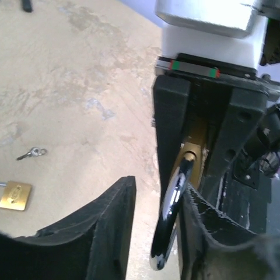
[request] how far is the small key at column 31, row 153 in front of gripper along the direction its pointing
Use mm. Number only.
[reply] 164
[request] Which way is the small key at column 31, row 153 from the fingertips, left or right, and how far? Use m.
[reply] left: 0.202
